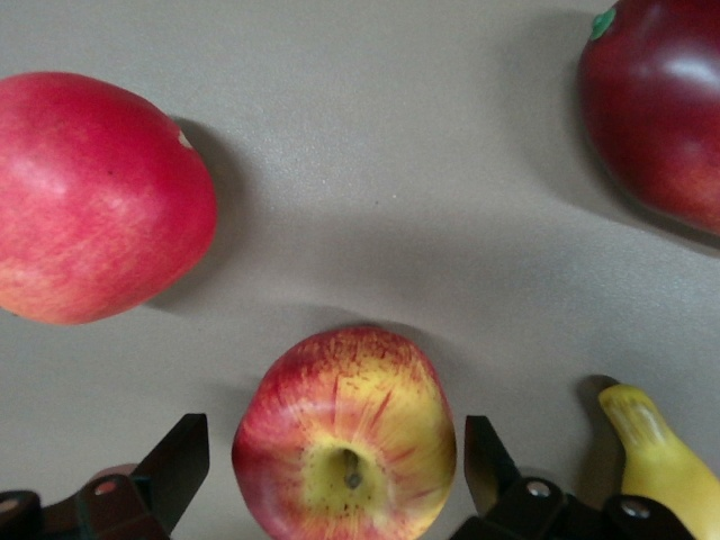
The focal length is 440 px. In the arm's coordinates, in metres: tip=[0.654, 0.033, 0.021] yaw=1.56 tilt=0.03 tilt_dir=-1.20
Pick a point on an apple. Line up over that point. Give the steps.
Apple: pixel (345, 450)
Where the gripper would land: (336, 439)
Gap right in the picture ≈ 0.006 m
Gap up in the picture ≈ 0.011 m (measured parallel to the ground, though from here the point appears below the landing spot)
Picture right, in the arm's axes = (cos(yaw), sin(yaw)) = (cos(1.56), sin(1.56)) = (0.011, 1.000)
Picture up, in the arm's axes = (-sin(yaw), cos(yaw)) = (-1.000, 0.011)
Move = gap right × picture right + gap up × picture up = 0.006 × (0.011, 1.000) + 0.011 × (-1.000, 0.011) = (-0.011, 0.006) m
Goal = tip + move = (0.654, 0.033) + (-0.011, 0.006) = (0.643, 0.039) m
Distance to move = √((-0.011)² + 0.006²) = 0.013 m
Lined up already (within 0.02 m)? 0.013 < 0.02, so yes
